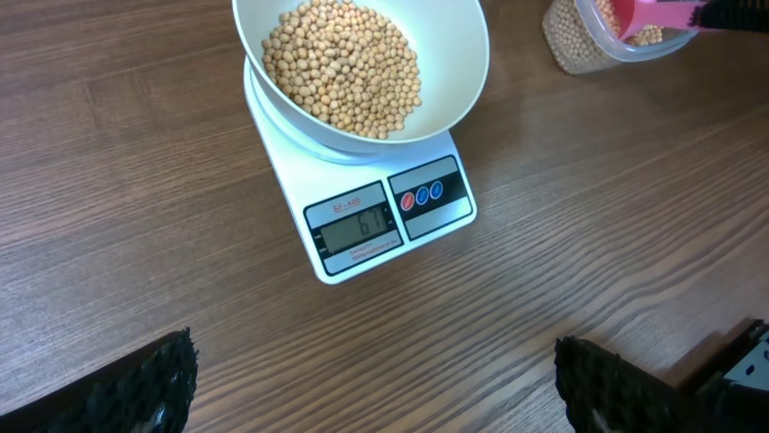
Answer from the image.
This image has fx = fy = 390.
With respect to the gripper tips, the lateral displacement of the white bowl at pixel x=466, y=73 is 5.8 centimeters right.
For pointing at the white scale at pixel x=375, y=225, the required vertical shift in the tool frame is down.
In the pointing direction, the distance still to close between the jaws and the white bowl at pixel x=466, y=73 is 22.4 centimeters.
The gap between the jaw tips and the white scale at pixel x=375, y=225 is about 21.5 centimeters.
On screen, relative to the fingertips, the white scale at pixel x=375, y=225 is higher.
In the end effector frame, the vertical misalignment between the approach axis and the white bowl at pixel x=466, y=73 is 4.2 centimeters up.
